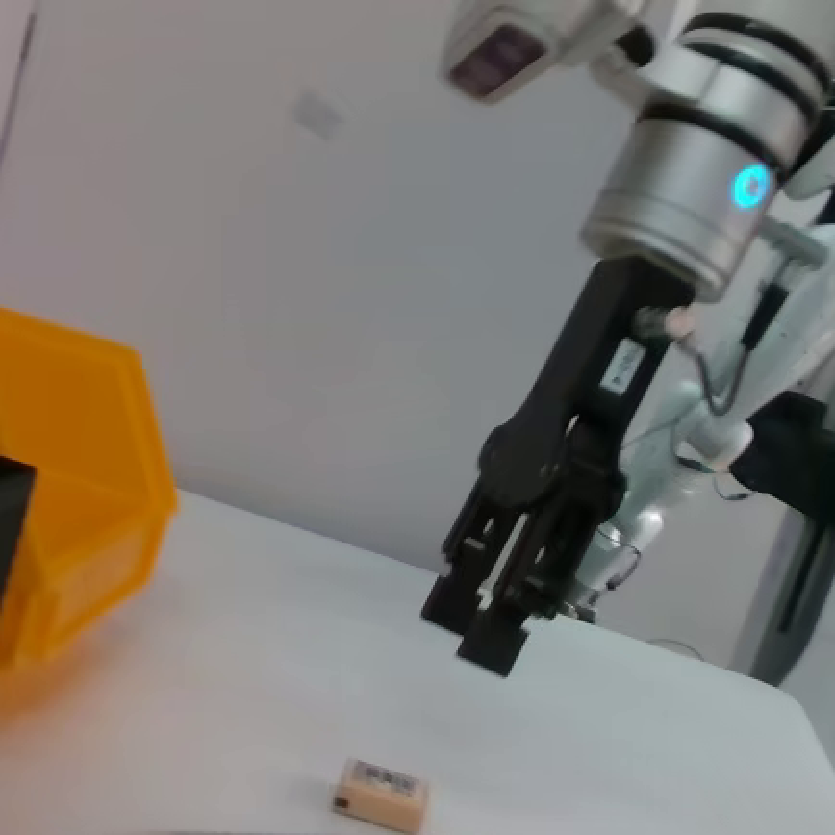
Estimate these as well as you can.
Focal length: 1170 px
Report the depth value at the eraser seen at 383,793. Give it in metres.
0.410 metres
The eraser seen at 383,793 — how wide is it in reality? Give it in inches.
0.8 inches
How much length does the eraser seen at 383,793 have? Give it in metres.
0.032 metres
